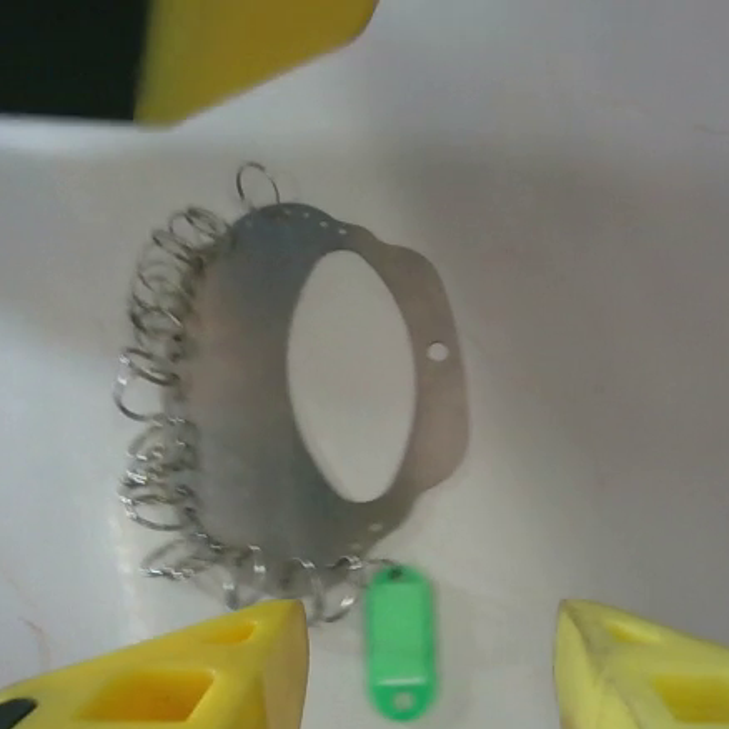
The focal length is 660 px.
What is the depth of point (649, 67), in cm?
32.1
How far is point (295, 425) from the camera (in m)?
0.250
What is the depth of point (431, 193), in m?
0.295
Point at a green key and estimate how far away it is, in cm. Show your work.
Position in the image: (398, 606)
Opposite edges: (397, 564), (404, 719)
Size in pixels = sqrt((404 - 397)^2 + (719 - 564)^2) = 155 px
Actual size ≈ 4.8 cm
Depth = focal length * actual size / size in pixels = 660 * 4.8 / 155 = 20.4 cm
